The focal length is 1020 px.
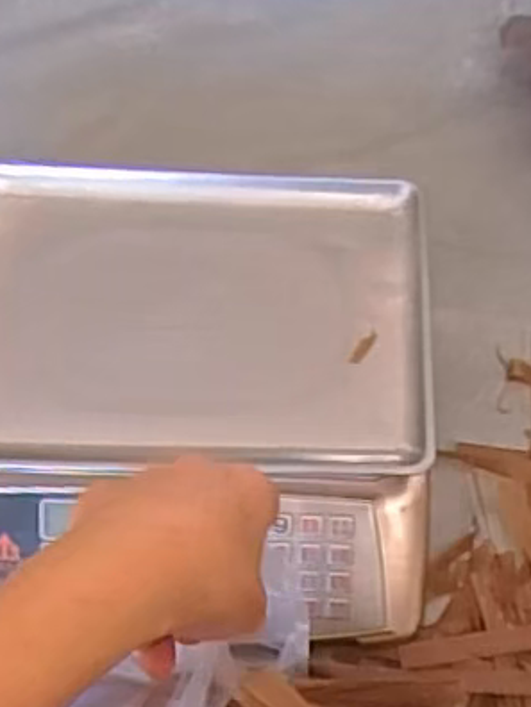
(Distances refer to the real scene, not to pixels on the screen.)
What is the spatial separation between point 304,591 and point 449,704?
0.409 ft

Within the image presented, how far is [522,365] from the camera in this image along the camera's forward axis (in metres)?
0.81

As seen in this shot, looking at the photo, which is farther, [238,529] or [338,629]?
[338,629]

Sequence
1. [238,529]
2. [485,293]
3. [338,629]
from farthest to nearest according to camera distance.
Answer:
[485,293] → [338,629] → [238,529]

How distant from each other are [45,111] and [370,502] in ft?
1.57

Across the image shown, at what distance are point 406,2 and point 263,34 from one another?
13.5cm

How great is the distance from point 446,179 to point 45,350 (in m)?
0.39

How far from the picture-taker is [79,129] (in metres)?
0.94

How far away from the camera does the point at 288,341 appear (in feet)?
2.35

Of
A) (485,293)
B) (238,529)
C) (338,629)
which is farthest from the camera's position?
(485,293)

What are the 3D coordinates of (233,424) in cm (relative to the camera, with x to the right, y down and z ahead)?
(-2.1, 4.8, 69.2)

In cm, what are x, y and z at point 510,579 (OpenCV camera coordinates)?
(17.7, 16.3, 71.3)

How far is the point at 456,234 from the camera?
874mm

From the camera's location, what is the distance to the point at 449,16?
972mm

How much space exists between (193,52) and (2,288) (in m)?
0.36

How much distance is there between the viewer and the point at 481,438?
778 mm

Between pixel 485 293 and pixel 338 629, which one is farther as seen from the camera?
pixel 485 293

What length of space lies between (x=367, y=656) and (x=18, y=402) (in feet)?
0.94

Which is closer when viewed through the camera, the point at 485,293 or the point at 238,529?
the point at 238,529

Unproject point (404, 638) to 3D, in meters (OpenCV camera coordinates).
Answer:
(0.096, 0.197, 0.683)

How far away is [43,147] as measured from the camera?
938 millimetres

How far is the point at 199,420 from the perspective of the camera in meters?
0.69

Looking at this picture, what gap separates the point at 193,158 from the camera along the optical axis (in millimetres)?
936
